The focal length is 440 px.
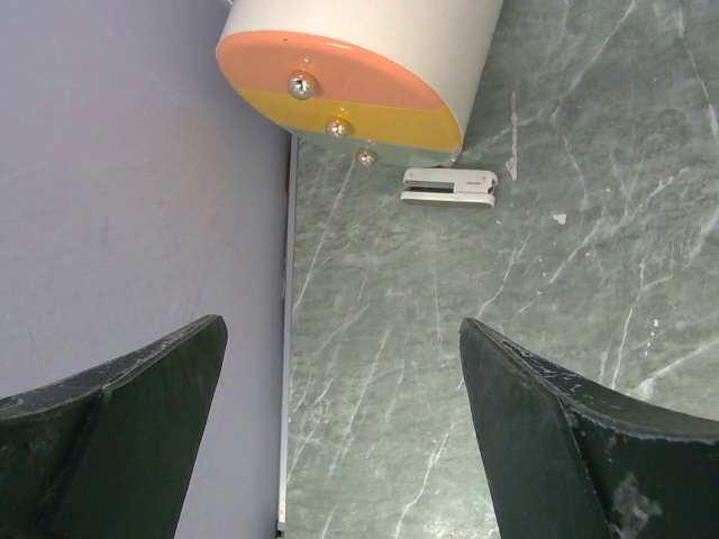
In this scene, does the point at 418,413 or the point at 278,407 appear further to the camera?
the point at 278,407

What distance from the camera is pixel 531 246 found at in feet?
1.55

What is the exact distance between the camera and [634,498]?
2.44 inches

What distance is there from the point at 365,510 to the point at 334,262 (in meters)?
0.29

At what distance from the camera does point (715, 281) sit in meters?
0.41

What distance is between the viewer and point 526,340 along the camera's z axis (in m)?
0.46

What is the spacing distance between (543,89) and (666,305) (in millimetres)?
264

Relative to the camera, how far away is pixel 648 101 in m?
0.45

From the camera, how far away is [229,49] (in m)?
0.36

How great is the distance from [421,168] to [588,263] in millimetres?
204

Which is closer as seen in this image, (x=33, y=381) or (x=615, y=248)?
(x=33, y=381)

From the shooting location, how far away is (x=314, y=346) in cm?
55.5

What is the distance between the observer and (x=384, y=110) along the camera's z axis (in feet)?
1.24

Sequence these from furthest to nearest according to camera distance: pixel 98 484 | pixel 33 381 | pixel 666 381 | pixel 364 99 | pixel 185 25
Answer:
pixel 185 25 > pixel 666 381 > pixel 364 99 > pixel 33 381 > pixel 98 484

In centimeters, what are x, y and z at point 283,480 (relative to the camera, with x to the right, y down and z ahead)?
(-9.3, 26.0, 54.8)

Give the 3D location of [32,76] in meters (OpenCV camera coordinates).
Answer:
(-0.238, -0.143, 0.318)

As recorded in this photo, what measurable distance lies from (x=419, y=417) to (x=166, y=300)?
296mm

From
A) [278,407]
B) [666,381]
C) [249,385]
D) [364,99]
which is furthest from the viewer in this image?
[278,407]

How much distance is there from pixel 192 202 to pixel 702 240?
50.7cm

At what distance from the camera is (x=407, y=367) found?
19.96 inches

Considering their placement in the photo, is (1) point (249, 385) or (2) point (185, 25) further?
(1) point (249, 385)

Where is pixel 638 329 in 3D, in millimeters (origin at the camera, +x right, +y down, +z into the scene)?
(273, 56, 425)

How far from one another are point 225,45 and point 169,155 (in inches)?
5.11
